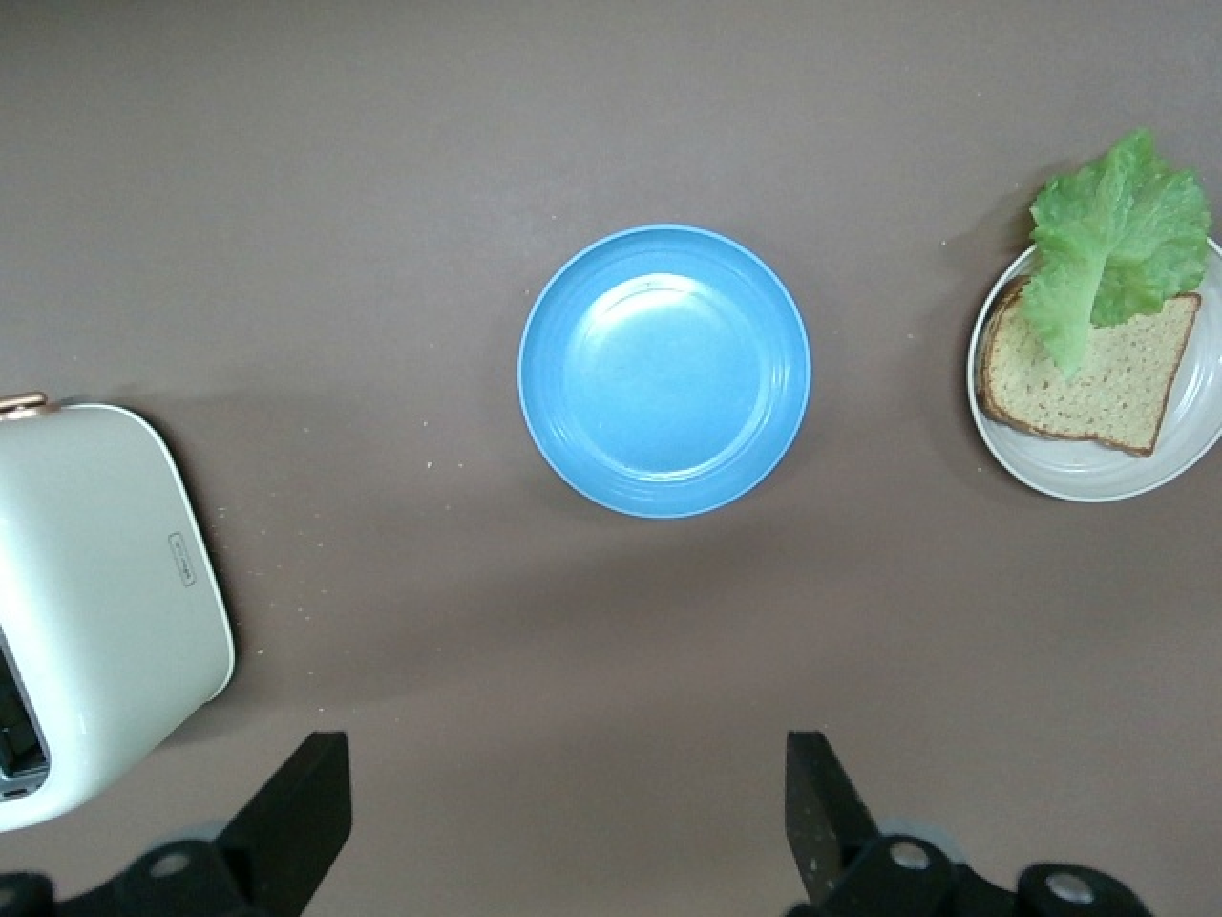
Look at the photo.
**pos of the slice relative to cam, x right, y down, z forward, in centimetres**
(34.6, -4.5, 51.0)

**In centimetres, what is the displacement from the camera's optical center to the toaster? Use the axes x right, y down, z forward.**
(-29.2, 10.1, 42.8)

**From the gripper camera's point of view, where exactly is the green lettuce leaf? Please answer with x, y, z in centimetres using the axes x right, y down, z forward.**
(32.7, -15.7, 47.5)

